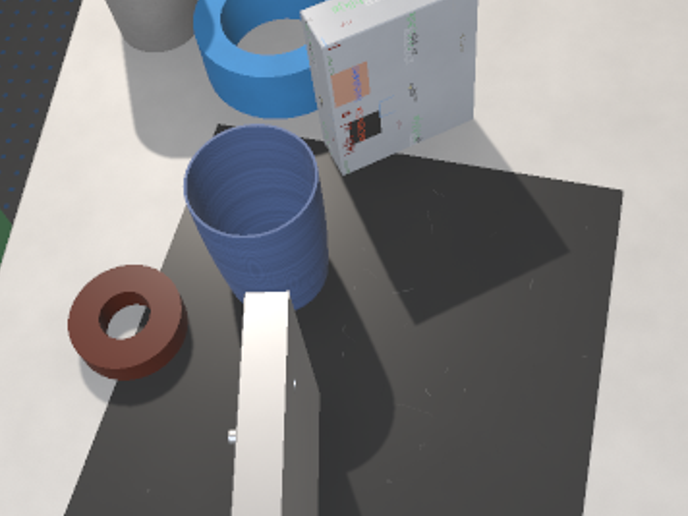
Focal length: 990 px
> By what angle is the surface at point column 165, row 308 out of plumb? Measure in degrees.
90 deg
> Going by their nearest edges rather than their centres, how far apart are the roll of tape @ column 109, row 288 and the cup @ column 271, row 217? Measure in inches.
1 inch
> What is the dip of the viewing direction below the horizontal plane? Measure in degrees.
61 deg
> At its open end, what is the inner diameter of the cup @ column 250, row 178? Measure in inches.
3 inches
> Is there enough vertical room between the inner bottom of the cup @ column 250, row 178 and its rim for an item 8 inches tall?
no
